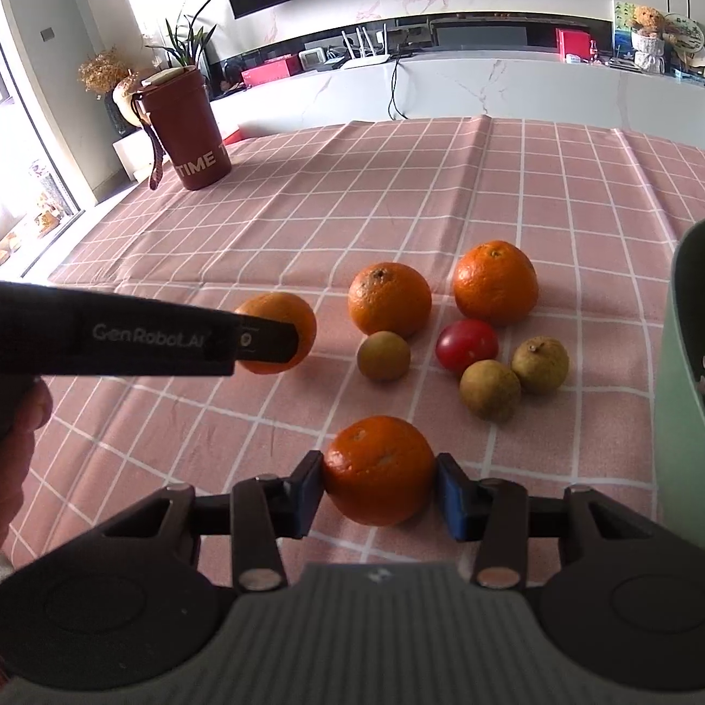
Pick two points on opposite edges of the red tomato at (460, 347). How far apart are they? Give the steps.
Actual size ≈ 3.0 cm
Edges: (437, 359), (494, 330)
Apparent size = √((494 - 437)² + (359 - 330)²) = 64 px
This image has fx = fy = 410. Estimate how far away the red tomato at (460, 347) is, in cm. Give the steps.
Depth = focal length × actual size / apparent size = 410 × 3.0 / 64 = 19.2 cm
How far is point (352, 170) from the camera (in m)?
0.368
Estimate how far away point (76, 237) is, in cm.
171.9
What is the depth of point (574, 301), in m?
0.209
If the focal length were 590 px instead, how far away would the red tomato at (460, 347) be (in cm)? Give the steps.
Depth = focal length × actual size / apparent size = 590 × 3.0 / 64 = 27.7 cm
